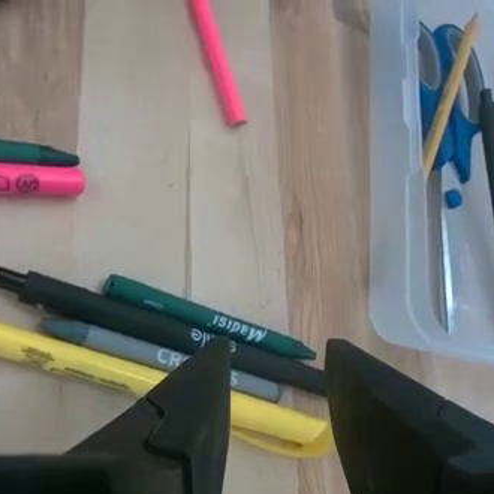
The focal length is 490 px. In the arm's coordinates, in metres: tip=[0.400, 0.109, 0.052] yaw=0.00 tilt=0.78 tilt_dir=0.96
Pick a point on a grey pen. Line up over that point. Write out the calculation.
Grey pen: pixel (74, 331)
Where the gripper would land: (164, 371)
Offset right in the picture ≈ -0.033 m
Offset up in the picture ≈ 0.010 m
Picture right, in the arm's axes = (cos(yaw), sin(yaw)) = (cos(0.00), sin(0.00)) = (1.000, 0.000)
Picture up, in the arm's axes = (-sin(yaw), cos(yaw)) = (0.000, 1.000)
Move = offset right × picture right + offset up × picture up = -0.033 × (1.000, 0.000) + 0.010 × (0.000, 1.000) = (-0.033, 0.010) m
Goal = tip + move = (0.400, 0.109) + (-0.033, 0.010) = (0.367, 0.119) m
Distance to move = √((-0.033)² + 0.010²) = 0.034 m
Lined up already (within 0.02 m)? 0.034 ≥ 0.02, so no
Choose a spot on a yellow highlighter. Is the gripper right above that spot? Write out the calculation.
Yellow highlighter: pixel (283, 431)
Where the gripper would land: (164, 371)
Offset right in the picture ≈ 0.043 m
Offset up in the picture ≈ -0.020 m
Picture right, in the arm's axes = (cos(yaw), sin(yaw)) = (cos(0.00), sin(0.00)) = (1.000, 0.000)
Picture up, in the arm's axes = (-sin(yaw), cos(yaw)) = (0.000, 1.000)
Move = offset right × picture right + offset up × picture up = 0.043 × (1.000, 0.000) + (-0.020) × (0.000, 1.000) = (0.043, -0.020) m
Goal = tip + move = (0.400, 0.109) + (0.043, -0.020) = (0.443, 0.089) m
Distance to move = √(0.043² + (-0.020)²) = 0.047 m
Lined up (within 0.02 m)? 0.047 ≥ 0.02, so no
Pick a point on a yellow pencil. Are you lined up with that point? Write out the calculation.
Yellow pencil: pixel (457, 77)
Where the gripper would land: (164, 371)
Offset right in the picture ≈ 0.156 m
Offset up in the picture ≈ 0.164 m
Picture right, in the arm's axes = (cos(yaw), sin(yaw)) = (cos(0.00), sin(0.00)) = (1.000, 0.000)
Picture up, in the arm's axes = (-sin(yaw), cos(yaw)) = (0.000, 1.000)
Move = offset right × picture right + offset up × picture up = 0.156 × (1.000, 0.000) + 0.164 × (0.000, 1.000) = (0.156, 0.164) m
Goal = tip + move = (0.400, 0.109) + (0.156, 0.164) = (0.556, 0.273) m
Distance to move = √(0.156² + 0.164²) = 0.226 m
Lined up (within 0.02 m)? 0.226 ≥ 0.02, so no
